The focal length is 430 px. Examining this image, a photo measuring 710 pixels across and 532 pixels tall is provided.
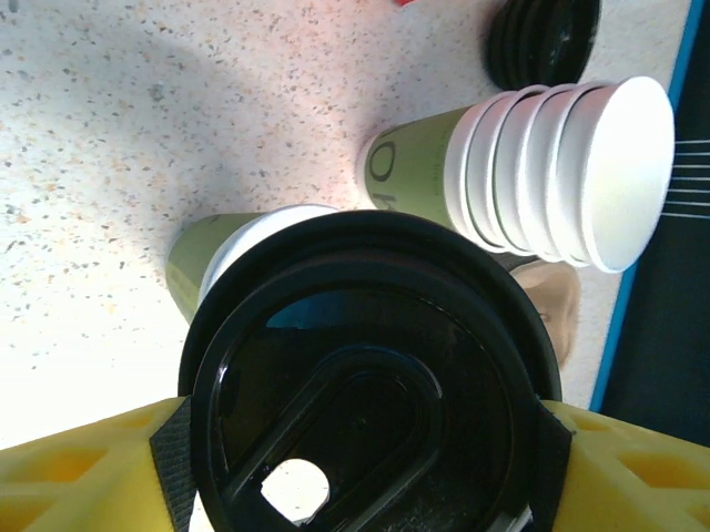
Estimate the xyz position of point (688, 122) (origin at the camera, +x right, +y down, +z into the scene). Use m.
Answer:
(0.502, -0.215, 0.643)

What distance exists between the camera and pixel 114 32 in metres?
0.21

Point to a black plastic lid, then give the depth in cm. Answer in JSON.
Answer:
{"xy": [372, 388], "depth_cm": 8.7}

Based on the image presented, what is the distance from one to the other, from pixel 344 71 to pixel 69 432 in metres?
0.28

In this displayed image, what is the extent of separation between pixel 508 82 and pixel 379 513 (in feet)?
1.21

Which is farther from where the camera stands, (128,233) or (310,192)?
(310,192)

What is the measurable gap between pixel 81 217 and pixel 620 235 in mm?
274

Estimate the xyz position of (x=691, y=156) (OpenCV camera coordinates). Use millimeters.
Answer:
(501, -162, 636)

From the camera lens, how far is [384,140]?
0.949ft

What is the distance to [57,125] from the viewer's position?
8.07 inches

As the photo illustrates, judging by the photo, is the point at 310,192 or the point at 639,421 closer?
the point at 310,192

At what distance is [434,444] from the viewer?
3.36 inches

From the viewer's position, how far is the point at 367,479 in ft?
0.29

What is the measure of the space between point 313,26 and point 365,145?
3.27 inches

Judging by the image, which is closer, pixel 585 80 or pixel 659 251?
pixel 585 80

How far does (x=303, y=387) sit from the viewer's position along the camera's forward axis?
86 millimetres

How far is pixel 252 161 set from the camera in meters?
0.27

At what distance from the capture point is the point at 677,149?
0.65m
